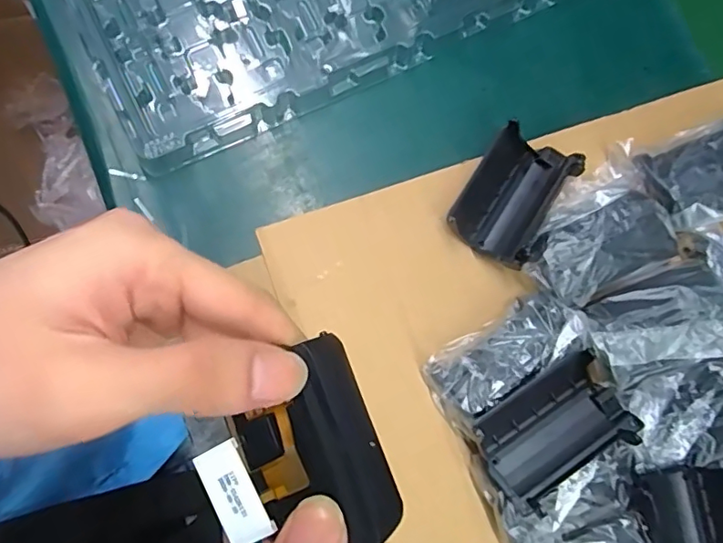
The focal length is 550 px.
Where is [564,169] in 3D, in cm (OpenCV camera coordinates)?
(10.8, -5.4, 29.8)

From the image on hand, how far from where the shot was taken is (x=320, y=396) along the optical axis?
180 millimetres

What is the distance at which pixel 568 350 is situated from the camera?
10.67 inches

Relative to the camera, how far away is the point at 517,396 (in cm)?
26.3

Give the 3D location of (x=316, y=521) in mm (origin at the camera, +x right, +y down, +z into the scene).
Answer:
(-13, 74, 161)

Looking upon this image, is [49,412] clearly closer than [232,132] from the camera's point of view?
Yes

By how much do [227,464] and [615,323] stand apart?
0.663ft

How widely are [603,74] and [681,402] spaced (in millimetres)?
192

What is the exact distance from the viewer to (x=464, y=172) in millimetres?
308

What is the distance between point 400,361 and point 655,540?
5.65 inches

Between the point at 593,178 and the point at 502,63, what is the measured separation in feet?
0.290

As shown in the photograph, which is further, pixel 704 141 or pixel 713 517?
pixel 704 141

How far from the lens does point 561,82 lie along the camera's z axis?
33.5cm

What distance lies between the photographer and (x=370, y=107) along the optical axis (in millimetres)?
325

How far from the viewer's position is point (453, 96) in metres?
0.330

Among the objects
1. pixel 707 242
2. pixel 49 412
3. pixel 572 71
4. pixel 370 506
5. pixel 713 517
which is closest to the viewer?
pixel 49 412

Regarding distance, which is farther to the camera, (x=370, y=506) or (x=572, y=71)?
(x=572, y=71)

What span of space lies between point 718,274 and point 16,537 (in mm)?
410

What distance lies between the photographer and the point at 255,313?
172mm

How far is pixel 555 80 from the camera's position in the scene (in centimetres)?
33.6

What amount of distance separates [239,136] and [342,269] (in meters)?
0.095

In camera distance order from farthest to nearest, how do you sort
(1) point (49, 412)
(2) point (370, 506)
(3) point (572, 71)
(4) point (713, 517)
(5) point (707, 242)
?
1. (3) point (572, 71)
2. (5) point (707, 242)
3. (4) point (713, 517)
4. (2) point (370, 506)
5. (1) point (49, 412)

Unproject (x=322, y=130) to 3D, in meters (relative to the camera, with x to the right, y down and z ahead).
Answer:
(-0.023, -0.082, 0.321)
